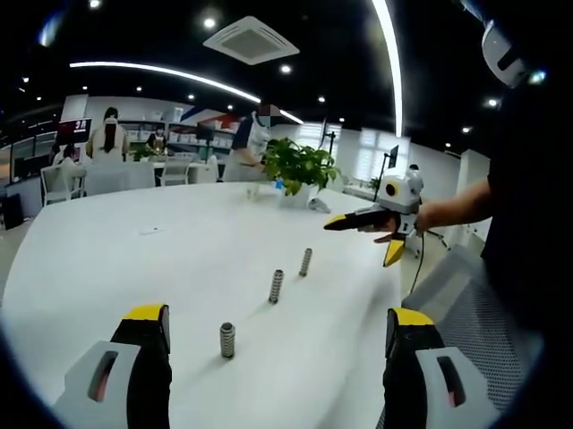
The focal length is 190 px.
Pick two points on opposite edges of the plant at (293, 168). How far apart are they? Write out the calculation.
Real span ~ 31.8 cm
Opposite edges: (265, 159), (327, 180)
Span in the image = sqrt((327 - 265)**2 + (180 - 159)**2) = 65 px
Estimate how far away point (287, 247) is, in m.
0.49
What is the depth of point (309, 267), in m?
0.40
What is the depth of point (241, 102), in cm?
483.8
